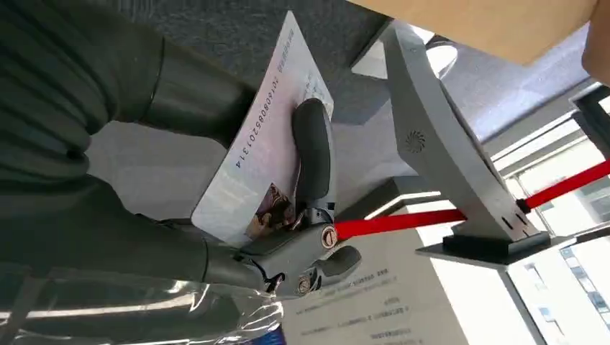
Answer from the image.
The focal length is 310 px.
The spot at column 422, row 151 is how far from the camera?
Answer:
127 cm from the camera.
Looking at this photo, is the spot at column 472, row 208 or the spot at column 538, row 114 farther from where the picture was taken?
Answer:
The spot at column 538, row 114 is more distant.
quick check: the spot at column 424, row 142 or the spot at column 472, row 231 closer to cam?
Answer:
Looks like the spot at column 472, row 231.
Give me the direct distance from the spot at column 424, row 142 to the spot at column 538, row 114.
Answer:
Roughly 267 cm.
